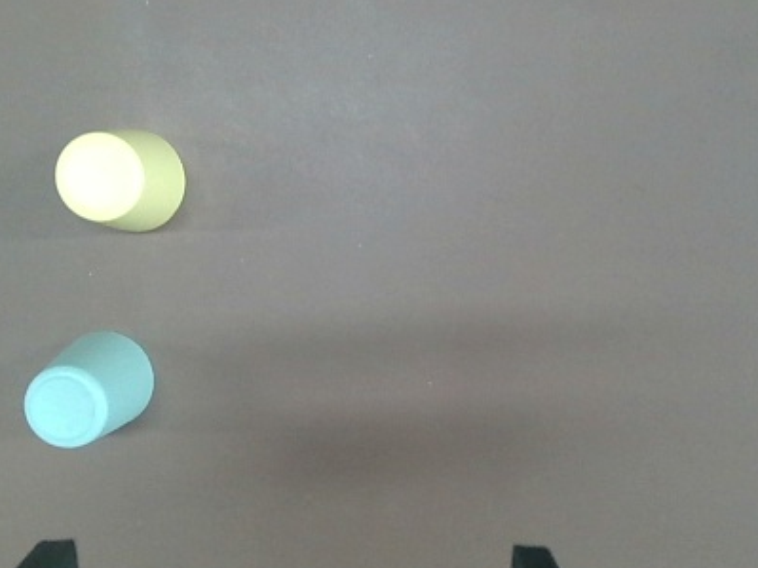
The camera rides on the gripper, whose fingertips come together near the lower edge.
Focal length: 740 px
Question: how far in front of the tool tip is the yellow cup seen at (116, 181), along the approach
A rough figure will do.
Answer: About 31cm

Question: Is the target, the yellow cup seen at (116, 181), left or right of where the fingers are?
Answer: Left

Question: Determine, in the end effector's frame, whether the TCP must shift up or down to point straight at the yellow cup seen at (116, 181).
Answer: Up

